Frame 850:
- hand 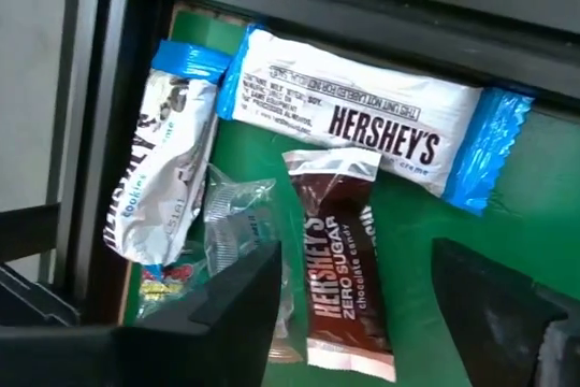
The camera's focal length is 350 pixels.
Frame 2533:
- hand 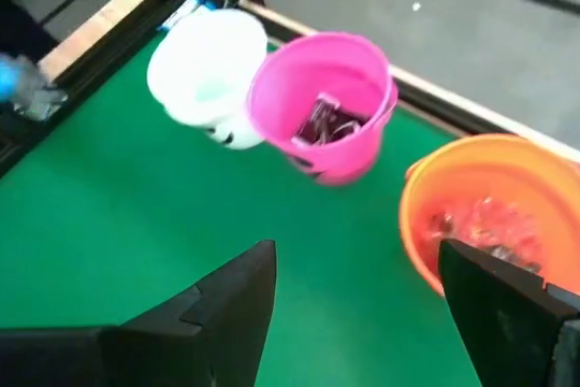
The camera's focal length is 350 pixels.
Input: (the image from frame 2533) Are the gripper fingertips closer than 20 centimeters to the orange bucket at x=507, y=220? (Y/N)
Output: N.
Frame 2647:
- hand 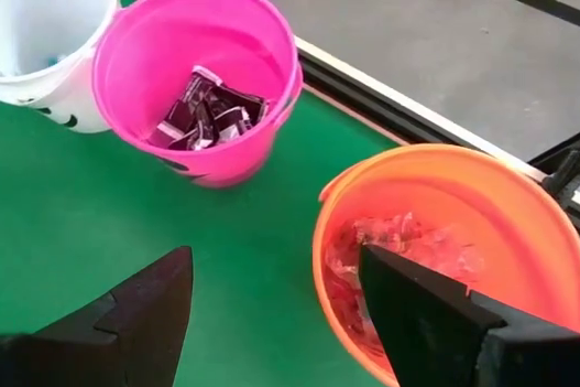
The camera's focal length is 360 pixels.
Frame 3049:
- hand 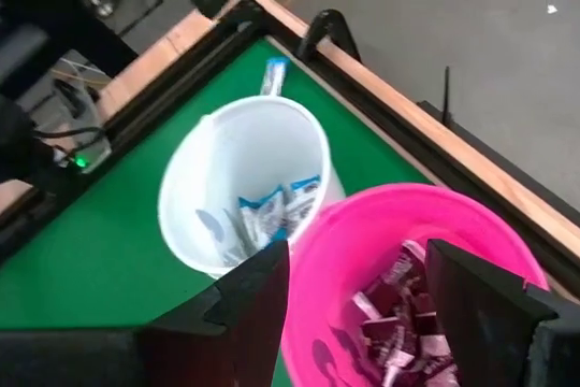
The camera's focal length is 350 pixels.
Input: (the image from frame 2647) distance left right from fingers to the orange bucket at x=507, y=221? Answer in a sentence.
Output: That's 15.9 centimeters to the right.
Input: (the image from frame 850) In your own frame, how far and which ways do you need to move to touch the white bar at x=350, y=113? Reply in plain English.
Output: Looks like 0.5 centimeters to the left, 4.2 centimeters up and 0.8 centimeters forward.
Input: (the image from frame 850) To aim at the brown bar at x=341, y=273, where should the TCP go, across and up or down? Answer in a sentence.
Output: The offset is 0.7 centimeters to the left and 0.7 centimeters down.
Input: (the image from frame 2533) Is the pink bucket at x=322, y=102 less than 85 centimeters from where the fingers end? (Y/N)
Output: Y.
